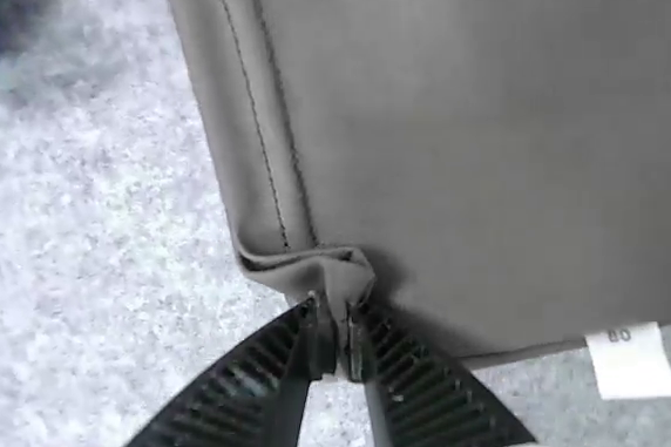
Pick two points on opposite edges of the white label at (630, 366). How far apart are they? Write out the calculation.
Physical size: about 1.8 cm
Edges: (595, 375), (667, 357)
Size in pixels = sqrt((667 - 595)^2 + (375 - 357)^2) = 74 px
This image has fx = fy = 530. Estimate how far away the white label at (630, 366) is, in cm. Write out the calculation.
Depth = focal length * physical size / size in pixels = 530 * 1.8 / 74 = 12.9 cm
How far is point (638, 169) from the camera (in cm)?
11.8
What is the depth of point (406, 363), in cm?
10.4
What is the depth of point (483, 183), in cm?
12.2
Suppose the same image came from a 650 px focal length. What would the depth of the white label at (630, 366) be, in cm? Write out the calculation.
Depth = focal length * physical size / size in pixels = 650 * 1.8 / 74 = 15.8 cm
